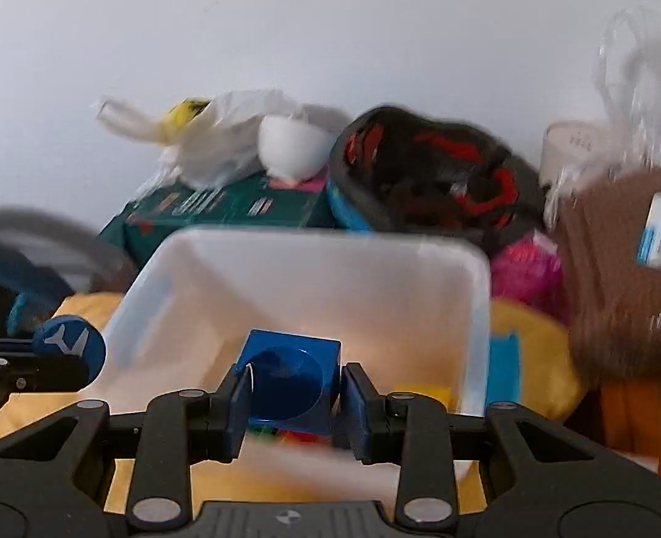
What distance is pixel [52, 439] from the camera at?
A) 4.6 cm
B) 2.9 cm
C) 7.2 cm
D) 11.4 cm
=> C
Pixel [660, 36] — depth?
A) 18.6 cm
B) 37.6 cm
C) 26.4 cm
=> B
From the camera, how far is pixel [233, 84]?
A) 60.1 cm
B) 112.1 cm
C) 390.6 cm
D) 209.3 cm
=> A
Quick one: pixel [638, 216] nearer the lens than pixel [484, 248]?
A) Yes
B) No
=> A
